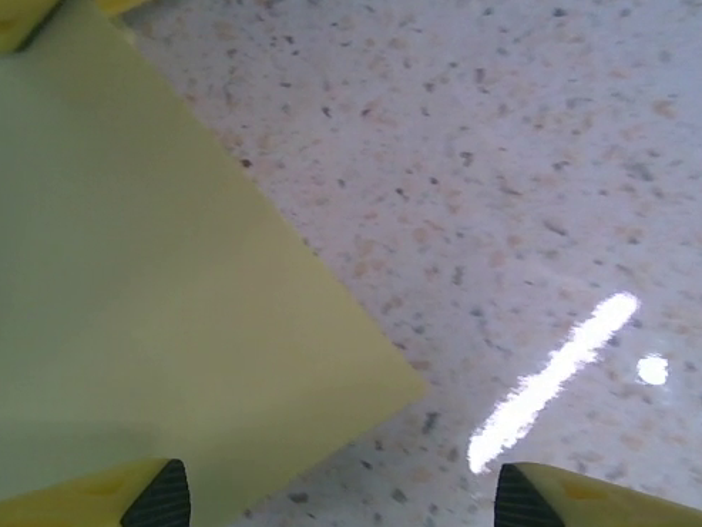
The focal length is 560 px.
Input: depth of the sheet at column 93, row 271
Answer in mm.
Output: 96 mm
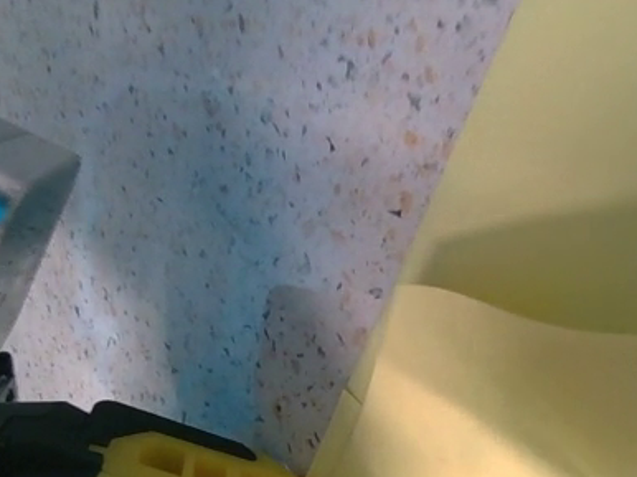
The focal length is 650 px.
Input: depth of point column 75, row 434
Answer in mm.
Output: 132 mm
